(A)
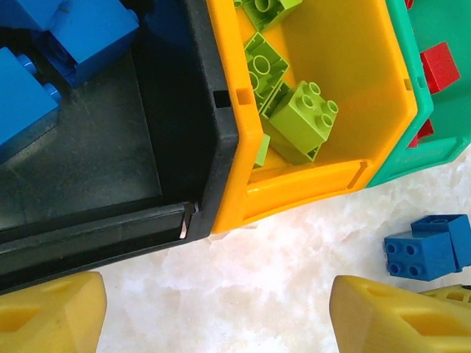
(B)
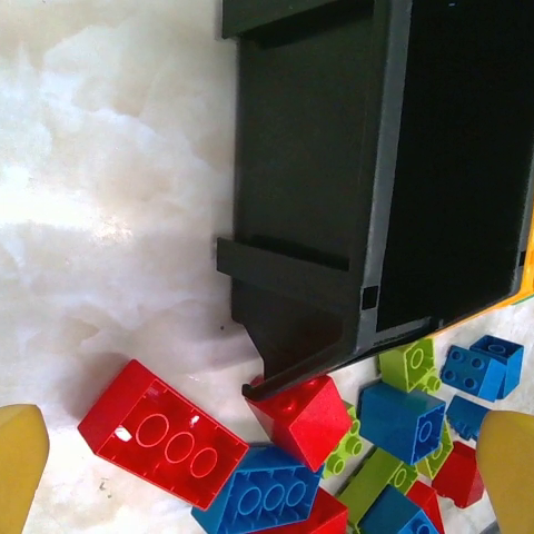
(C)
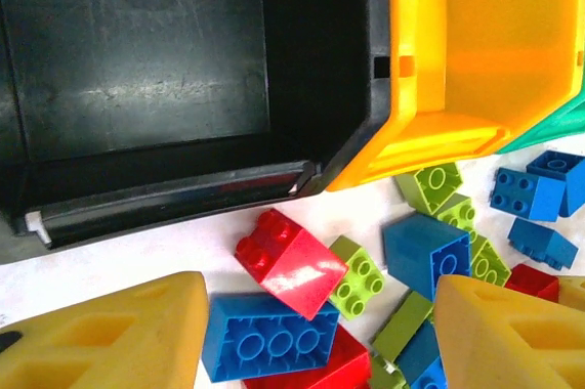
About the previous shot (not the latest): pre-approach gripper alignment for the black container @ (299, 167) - 13 mm right, then 38 mm up
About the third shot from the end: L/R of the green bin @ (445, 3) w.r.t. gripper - right
